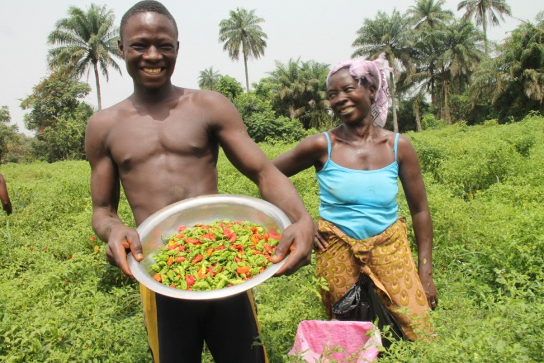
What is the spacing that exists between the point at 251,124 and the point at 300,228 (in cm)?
2355

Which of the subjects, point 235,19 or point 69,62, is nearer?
point 69,62

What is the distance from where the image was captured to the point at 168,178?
1.70 meters

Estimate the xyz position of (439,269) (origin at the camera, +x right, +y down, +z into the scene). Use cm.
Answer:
(141, 74, 384)

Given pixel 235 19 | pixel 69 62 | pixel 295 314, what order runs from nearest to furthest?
pixel 295 314, pixel 69 62, pixel 235 19

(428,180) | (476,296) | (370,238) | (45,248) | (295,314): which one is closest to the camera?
(370,238)

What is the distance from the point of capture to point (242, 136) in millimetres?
1711

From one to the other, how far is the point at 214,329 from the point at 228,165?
7371 mm

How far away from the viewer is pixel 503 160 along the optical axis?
7.39m

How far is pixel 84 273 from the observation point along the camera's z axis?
400 centimetres

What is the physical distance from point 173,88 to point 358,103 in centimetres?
102

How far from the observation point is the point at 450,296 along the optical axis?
2877 mm

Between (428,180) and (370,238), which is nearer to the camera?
(370,238)

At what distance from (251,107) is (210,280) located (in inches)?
1000

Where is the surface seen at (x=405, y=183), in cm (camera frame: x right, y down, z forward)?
(71, 1, 243)

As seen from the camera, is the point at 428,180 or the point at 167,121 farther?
the point at 428,180

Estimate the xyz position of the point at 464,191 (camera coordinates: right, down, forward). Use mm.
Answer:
(2832, 147, 6715)

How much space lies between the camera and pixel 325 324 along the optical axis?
2.18m

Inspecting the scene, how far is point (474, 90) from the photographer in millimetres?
27328

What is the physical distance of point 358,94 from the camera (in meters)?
2.37

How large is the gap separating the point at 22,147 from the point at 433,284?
36434 mm

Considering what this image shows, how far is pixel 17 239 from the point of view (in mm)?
5461

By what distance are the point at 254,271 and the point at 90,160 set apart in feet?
2.64
